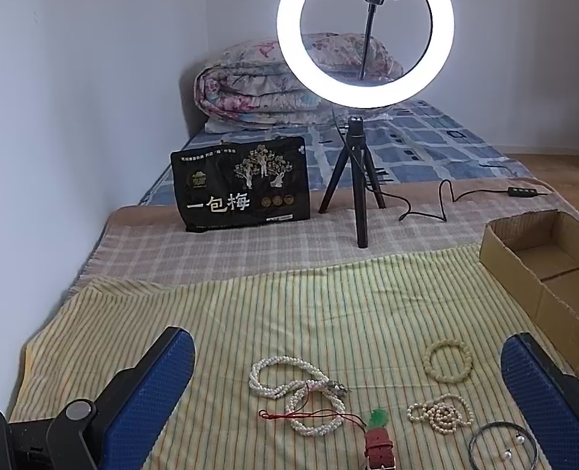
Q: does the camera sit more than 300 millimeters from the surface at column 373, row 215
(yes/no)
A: Yes
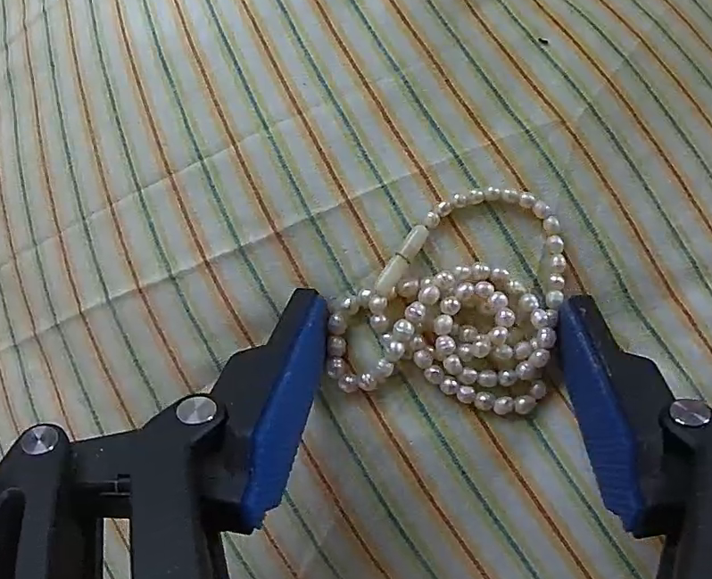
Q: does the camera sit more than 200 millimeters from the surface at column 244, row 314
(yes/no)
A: No
